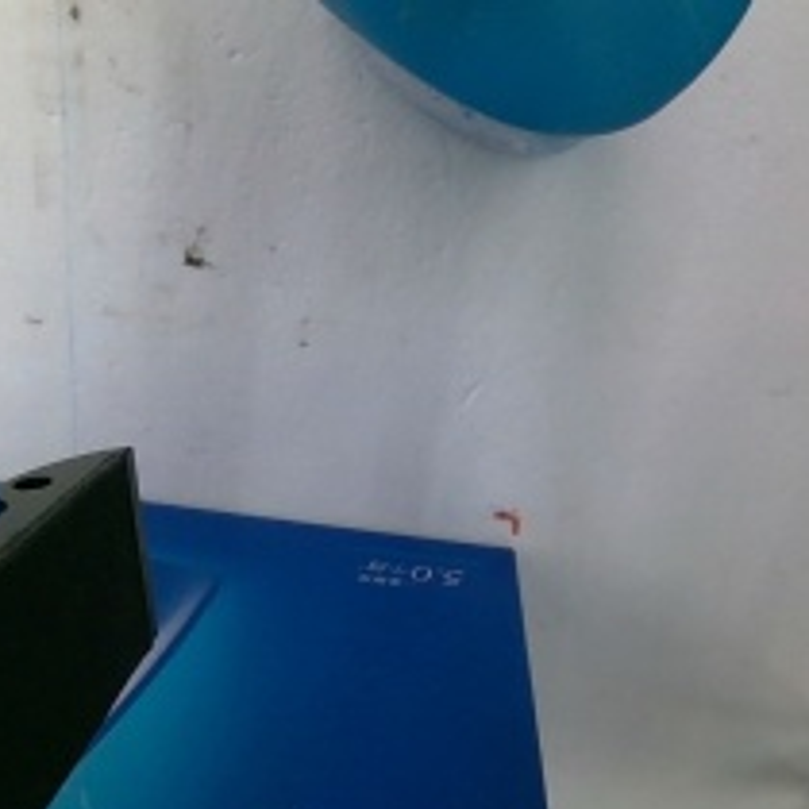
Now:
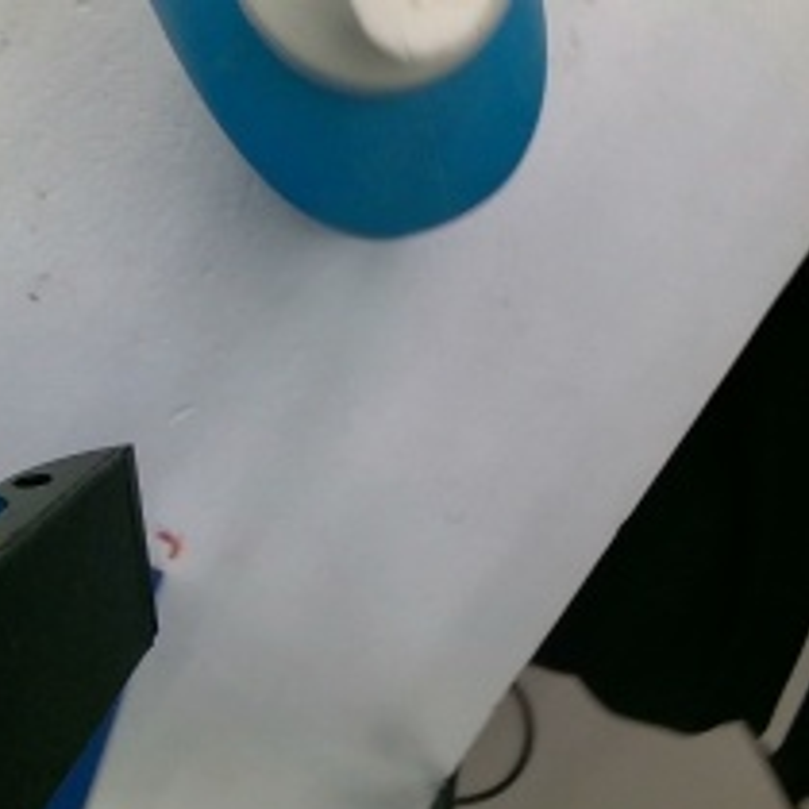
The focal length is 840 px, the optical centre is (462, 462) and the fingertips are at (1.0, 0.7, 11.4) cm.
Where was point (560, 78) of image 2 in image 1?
out of view
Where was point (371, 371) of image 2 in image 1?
[637, 276]
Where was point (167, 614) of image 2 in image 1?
[529, 587]
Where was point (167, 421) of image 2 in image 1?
[461, 408]
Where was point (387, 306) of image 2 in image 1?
[628, 202]
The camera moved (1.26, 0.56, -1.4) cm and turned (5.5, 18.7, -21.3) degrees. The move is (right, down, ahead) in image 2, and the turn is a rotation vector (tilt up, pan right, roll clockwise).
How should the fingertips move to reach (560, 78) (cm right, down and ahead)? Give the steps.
In image 1: out of view, so can't triangulate
Depth by eye ≈ 27.7 cm
Right of the camera = (x - centre x) * depth / focal length = (560 - 462) * 27.7 / 840 = 3.2 cm
Down from the camera = (y - centre y) * depth / focal length = (78 - 462) * 27.7 / 840 = -12.7 cm
From the fingertips = (right, down, depth) - fingertips = (3.2, -12.7, 27.7) - (1.0, 0.7, 11.4) = (2.2, -13.4, 16.3) cm
If I closed now, would that point be between the fingertips? no
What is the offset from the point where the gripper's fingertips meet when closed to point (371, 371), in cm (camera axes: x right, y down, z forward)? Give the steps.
In image 1: (637, 276)
Lens distortion: small
With the camera's turn undone = (637, 276) rotated by (-5.5, -18.7, 21.3) degrees = (404, 385)
Parallax in x = 404 - 371 = 33 px
Pixels from centre = 404 - 462 = -58 px
Depth = (focal length * move right - pixels from centre * move ahead) / parallax = (840 * 1.26 - (-58) * (-1.4)) / 33 = (1058.4 - 81.2) / 33 = 977.2 / 33 = 29.6 cm
Right of the camera = (x - centre x) * depth / focal length = (371 - 462) * 29.6 / 840 = -3.2 cm
Down from the camera = (y - centre y) * depth / focal length = (371 - 462) * 29.6 / 840 = -3.2 cm
From the fingertips = (right, down, depth) - fingertips = (-3.2, -3.2, 29.6) - (1.0, 0.7, 11.4) = (-4.2, -3.9, 18.2) cm
If I closed now, would that point be between the fingertips? no
